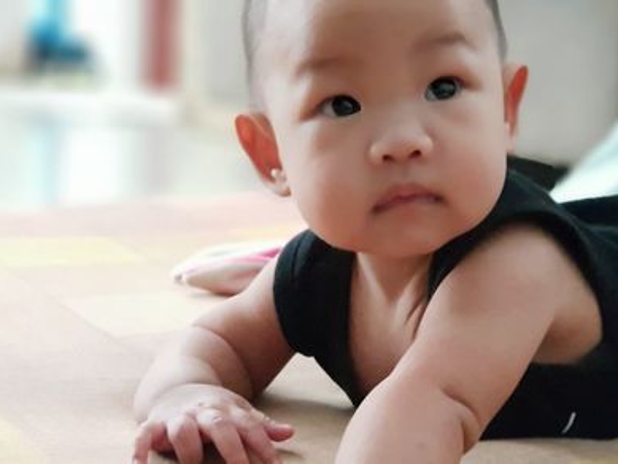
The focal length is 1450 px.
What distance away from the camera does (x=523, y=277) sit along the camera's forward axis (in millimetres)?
795

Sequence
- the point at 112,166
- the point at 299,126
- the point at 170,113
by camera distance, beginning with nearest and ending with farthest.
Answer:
the point at 299,126
the point at 112,166
the point at 170,113

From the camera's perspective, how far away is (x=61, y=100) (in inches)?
150

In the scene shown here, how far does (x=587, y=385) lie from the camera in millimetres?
848

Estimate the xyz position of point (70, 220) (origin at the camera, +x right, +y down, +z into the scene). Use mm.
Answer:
(-258, -13, 1573)

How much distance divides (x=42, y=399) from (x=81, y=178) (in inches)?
68.6

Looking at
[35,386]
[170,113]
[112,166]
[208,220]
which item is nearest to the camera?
[35,386]

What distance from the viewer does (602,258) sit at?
86 cm

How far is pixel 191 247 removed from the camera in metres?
1.45

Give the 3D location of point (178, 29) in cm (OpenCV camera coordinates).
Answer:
(-33, -51, 365)

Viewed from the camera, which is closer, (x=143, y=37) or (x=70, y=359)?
(x=70, y=359)

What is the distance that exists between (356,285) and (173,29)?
3.26 metres

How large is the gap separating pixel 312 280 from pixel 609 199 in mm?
226

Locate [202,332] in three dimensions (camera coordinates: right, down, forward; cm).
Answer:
(-7, 6, 93)

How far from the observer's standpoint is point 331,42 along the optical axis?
0.76 m

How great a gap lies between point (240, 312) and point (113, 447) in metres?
0.14

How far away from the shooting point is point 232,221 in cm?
160

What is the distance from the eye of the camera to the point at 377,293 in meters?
0.87

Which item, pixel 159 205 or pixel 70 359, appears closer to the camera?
pixel 70 359

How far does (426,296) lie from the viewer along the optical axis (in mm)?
826

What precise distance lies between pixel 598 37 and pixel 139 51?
8.11 feet

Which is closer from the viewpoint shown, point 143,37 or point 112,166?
point 112,166

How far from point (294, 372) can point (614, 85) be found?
0.97 meters
